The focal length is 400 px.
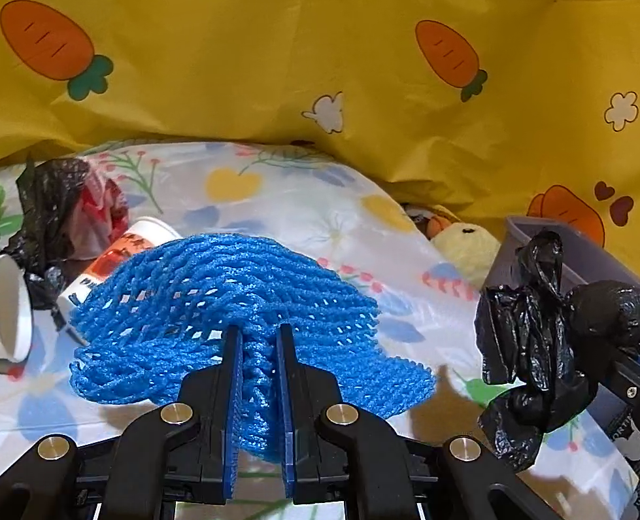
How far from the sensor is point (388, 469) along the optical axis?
0.065m

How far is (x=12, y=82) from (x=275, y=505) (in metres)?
0.489

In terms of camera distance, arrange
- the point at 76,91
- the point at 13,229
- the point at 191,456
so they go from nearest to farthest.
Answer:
1. the point at 191,456
2. the point at 13,229
3. the point at 76,91

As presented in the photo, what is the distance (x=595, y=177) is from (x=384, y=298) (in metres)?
0.440

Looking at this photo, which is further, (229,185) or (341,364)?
(229,185)

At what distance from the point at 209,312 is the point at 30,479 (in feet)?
0.268

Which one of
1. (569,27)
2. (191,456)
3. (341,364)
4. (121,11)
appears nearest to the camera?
(191,456)

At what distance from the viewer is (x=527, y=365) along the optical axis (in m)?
0.164

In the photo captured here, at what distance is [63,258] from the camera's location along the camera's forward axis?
242 mm

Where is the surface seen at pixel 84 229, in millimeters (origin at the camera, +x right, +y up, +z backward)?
(-182, 23, -270)

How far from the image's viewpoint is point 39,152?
0.375 metres

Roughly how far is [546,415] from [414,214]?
22.11 inches

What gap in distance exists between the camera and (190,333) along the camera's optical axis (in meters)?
0.129

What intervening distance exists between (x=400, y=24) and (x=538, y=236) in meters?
0.444

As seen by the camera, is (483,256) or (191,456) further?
(483,256)

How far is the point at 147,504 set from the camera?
0.051 m

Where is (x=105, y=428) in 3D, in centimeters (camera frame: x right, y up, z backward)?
(-11.9, -10.0, -19.0)

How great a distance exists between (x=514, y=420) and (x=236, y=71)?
1.364ft

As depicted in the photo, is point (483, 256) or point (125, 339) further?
point (483, 256)

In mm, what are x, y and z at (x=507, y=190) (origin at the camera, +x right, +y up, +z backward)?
(346, 121, -661)

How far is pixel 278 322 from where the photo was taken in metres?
0.126

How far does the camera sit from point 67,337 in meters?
0.230

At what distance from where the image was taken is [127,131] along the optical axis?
43.5cm
